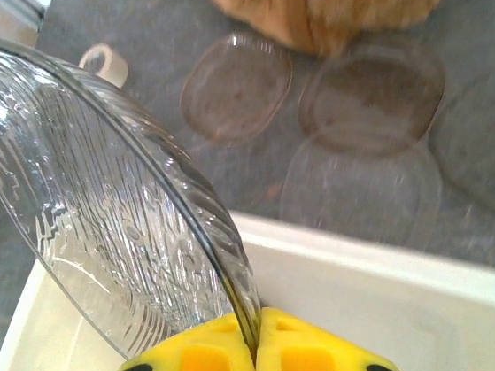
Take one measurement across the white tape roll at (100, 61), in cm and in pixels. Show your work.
Actual size ≈ 7.0 cm
Edge pixels: (86, 52), (126, 73)
Size in pixels = √((126 − 86)² + (73 − 52)²) = 45 px
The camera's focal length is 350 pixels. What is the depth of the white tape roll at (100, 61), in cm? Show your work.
Distance = focal length × actual size / size in pixels = 350 × 7.0 / 45 = 54.4 cm
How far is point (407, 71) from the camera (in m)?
0.373
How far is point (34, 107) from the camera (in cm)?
12.7
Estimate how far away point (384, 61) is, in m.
0.386
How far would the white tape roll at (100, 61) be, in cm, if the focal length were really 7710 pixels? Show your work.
Distance = focal length × actual size / size in pixels = 7710 × 7.0 / 45 = 1199.3 cm
